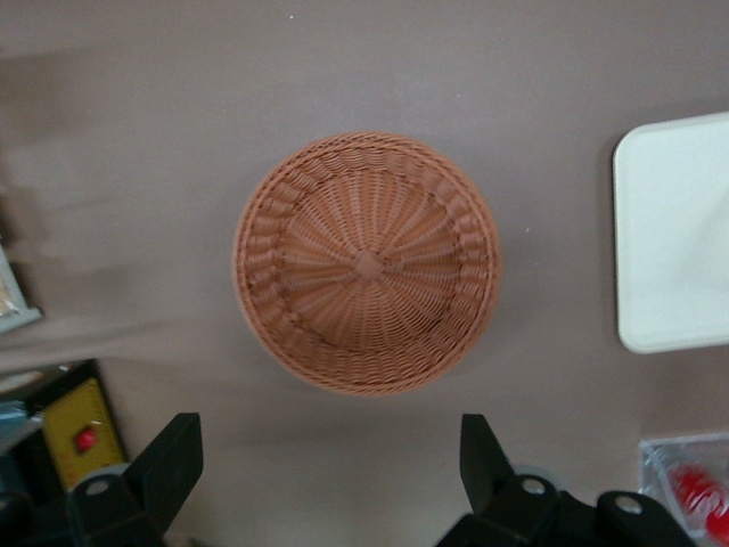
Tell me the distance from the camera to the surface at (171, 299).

About 55.5 centimetres.

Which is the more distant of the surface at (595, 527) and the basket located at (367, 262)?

I think the basket located at (367, 262).

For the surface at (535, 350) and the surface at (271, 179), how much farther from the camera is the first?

Around 8.6 centimetres deeper.

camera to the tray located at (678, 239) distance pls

Close to 51.0 centimetres.

